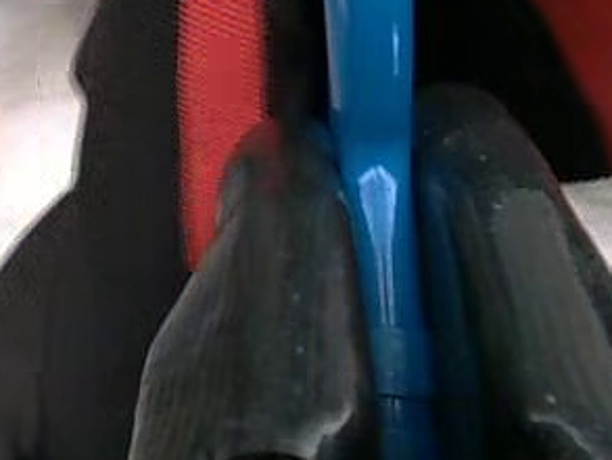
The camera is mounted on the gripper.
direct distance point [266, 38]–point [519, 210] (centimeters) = 4.1
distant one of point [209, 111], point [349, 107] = point [209, 111]
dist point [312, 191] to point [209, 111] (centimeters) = 4.0
